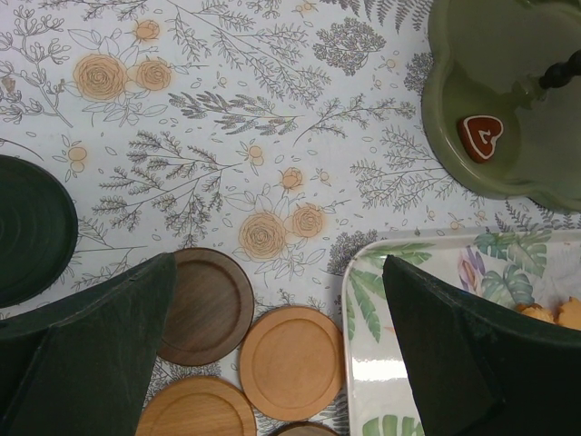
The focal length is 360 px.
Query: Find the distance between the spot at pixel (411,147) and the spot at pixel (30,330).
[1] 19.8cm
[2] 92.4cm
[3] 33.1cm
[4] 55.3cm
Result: [3]
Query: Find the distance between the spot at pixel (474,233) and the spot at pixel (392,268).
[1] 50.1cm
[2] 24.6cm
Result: [2]
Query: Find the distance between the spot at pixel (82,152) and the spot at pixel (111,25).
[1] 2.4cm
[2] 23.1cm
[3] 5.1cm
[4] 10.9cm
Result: [4]
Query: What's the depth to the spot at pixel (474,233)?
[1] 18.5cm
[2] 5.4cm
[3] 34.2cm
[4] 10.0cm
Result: [3]
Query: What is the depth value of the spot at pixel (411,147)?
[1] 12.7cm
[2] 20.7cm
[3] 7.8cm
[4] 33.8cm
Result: [4]
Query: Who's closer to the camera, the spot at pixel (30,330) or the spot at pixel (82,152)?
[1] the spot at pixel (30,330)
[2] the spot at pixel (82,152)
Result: [1]
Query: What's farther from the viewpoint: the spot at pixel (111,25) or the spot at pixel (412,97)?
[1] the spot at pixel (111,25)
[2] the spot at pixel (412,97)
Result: [2]
